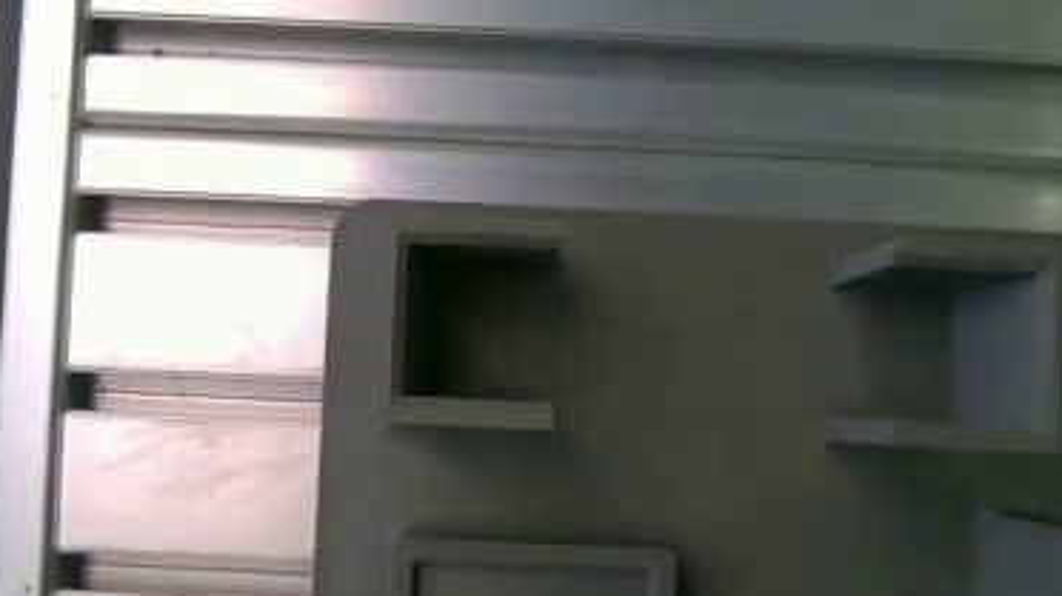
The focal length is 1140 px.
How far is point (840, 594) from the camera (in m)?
0.242
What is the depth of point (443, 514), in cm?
24.2
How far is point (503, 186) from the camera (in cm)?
25.3
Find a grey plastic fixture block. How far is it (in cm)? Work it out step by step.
Location: (1006, 295)
Endpoints: (945, 448), (953, 240)
Span in the image = √((953 - 945)² + (448 - 240)²) = 208 px
Physical span ≈ 3.8 cm
Depth = focal length × physical span / span in the image = 1140 × 3.8 / 208 = 20.8 cm
